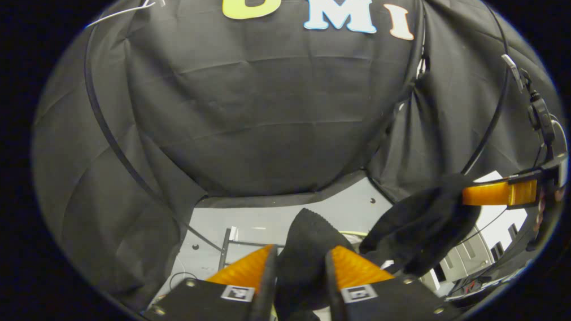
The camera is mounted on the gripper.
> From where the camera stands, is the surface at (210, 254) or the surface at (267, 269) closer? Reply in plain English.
Between the surface at (267, 269) and the surface at (210, 254), the nearer to the camera turns out to be the surface at (267, 269).
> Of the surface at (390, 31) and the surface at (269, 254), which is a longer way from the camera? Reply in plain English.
Of the two, the surface at (390, 31) and the surface at (269, 254), the farther is the surface at (390, 31).
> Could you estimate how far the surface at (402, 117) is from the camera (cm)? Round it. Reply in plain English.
From the lens, the surface at (402, 117) is about 57 cm away.
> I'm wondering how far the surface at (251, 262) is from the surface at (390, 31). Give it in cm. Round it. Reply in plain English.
The distance from the surface at (390, 31) to the surface at (251, 262) is 67 cm.
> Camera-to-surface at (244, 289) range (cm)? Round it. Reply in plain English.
The depth at the surface at (244, 289) is 7 cm.
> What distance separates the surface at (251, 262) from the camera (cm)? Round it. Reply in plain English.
Along the camera's viewing axis, the surface at (251, 262) is 11 cm out.
